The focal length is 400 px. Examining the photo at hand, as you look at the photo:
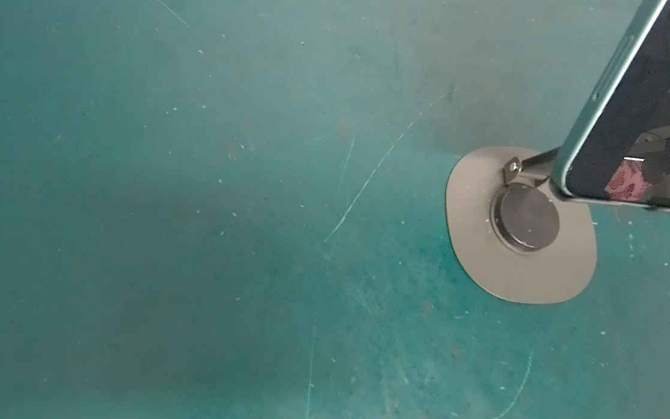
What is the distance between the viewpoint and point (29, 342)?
6.28 inches

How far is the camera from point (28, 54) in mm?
205

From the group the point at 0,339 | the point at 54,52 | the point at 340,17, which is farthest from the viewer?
the point at 340,17

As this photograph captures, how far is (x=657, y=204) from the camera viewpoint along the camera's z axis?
175mm

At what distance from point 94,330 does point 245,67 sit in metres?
0.15

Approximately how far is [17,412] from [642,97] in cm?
25.8

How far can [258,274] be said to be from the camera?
0.19 m

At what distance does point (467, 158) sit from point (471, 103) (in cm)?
3.5

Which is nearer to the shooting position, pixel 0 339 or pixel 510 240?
pixel 0 339

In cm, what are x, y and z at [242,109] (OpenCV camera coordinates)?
(-5.2, -5.0, 22.1)

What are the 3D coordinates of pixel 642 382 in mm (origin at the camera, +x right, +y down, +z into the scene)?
(150, 81, 215)

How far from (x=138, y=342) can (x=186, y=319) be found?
0.074 ft

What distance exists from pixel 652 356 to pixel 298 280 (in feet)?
0.60

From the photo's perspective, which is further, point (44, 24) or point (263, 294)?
point (44, 24)

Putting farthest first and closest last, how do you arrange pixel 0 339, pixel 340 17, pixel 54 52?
pixel 340 17 → pixel 54 52 → pixel 0 339

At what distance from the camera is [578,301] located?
0.732ft

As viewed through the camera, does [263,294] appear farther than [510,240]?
No

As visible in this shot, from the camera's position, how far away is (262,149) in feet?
0.71

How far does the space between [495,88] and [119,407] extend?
0.846ft

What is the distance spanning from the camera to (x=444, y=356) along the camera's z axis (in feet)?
0.65

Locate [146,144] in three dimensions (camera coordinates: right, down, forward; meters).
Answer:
(-0.099, -0.031, 0.203)

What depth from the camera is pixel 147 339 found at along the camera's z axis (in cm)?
17.1

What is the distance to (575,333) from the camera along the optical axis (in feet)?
0.71
